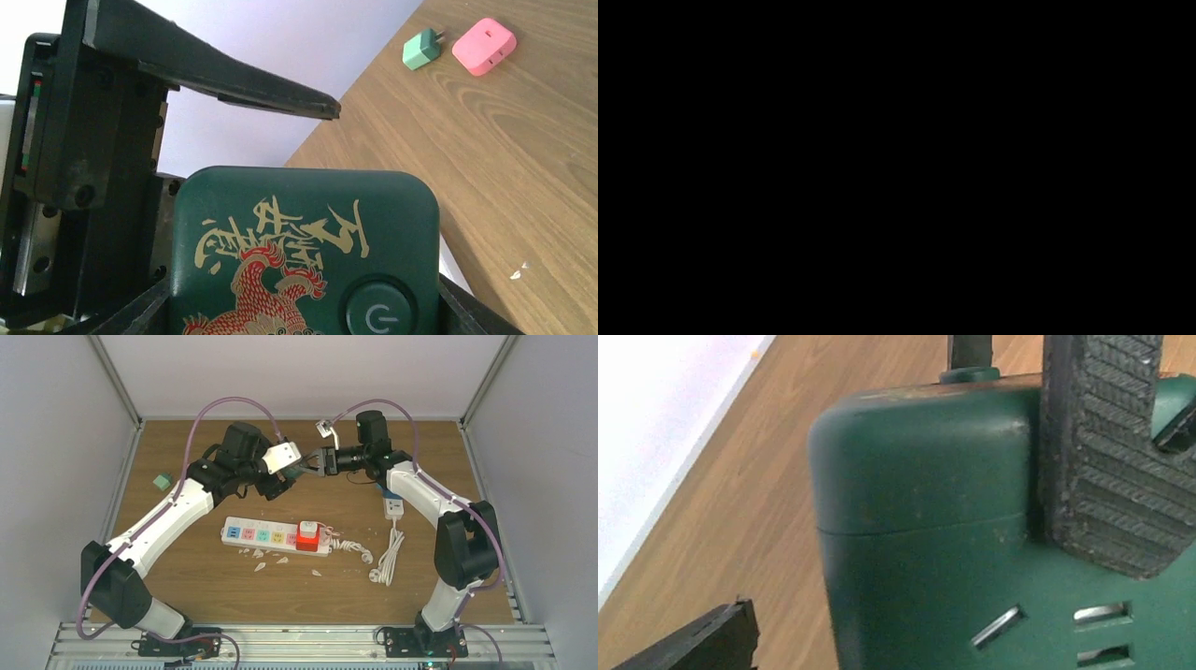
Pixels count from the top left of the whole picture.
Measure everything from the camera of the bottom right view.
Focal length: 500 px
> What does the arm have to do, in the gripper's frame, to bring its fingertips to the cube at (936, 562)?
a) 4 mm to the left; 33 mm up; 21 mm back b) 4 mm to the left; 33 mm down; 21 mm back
a
